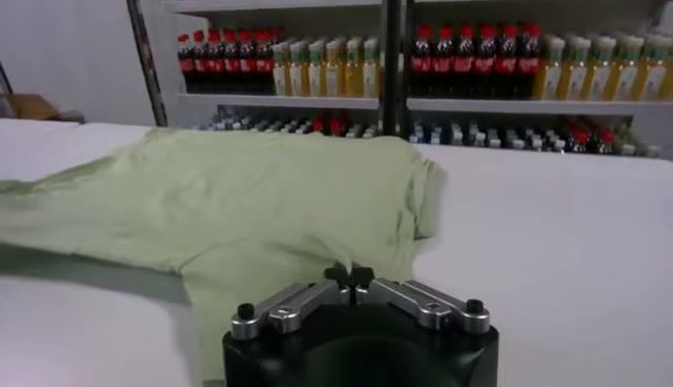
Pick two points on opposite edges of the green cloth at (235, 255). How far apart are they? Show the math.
Physical size ≈ 38.4 cm
Opposite edges: (47, 249), (410, 262)
Size in the image = √((410 - 47)² + (262 - 249)²) = 363 px
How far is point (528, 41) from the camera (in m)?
1.131
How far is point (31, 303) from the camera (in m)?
0.309
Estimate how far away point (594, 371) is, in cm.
23.9
